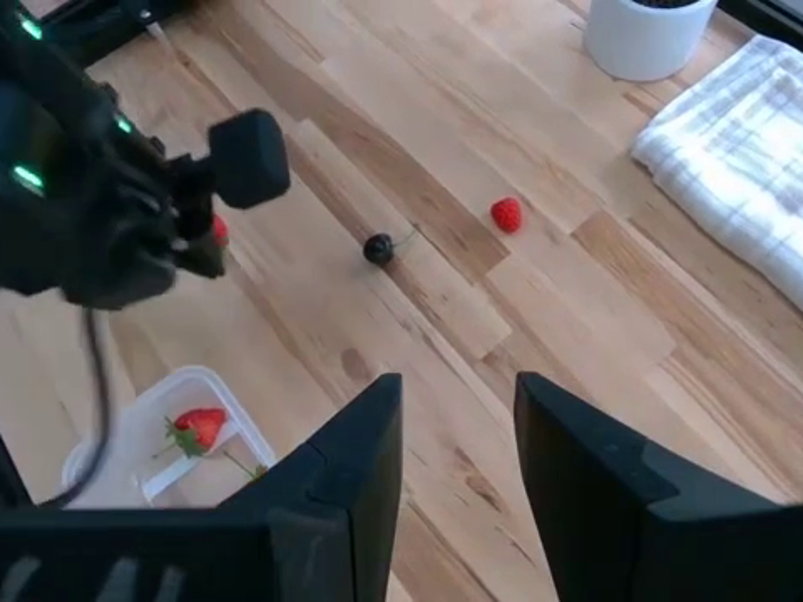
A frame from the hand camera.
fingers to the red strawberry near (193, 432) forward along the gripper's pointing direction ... 0.23 meters
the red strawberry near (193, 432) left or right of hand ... Left
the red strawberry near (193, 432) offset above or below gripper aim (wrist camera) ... Down: 0.17 meters
